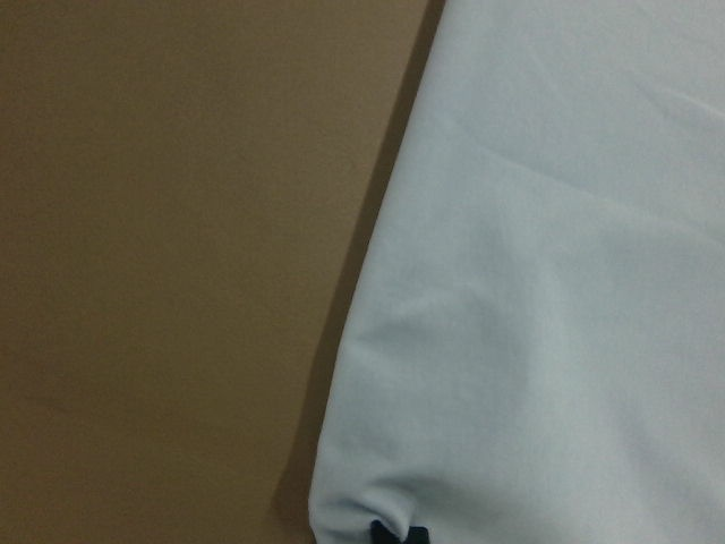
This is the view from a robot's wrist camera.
depth reading for the surface at <452, 68>: 180 millimetres.
the surface at <707, 156> depth value: 219 millimetres.
range to the surface at <139, 349>: 143 millimetres.
the surface at <143, 312> depth estimate: 144 millimetres.
distance the surface at <65, 387> to the surface at <143, 312>: 27 millimetres.
